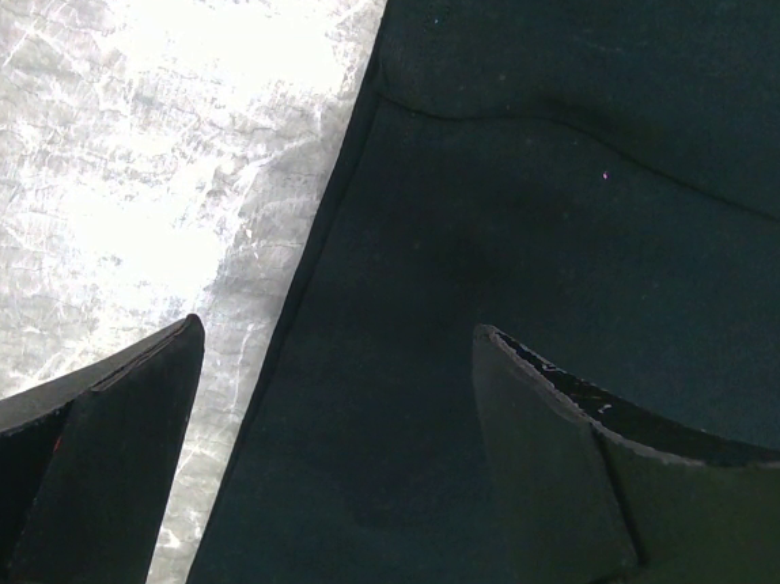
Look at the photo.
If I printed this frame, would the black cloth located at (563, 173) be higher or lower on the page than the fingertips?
higher
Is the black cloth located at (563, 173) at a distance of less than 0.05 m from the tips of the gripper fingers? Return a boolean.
false
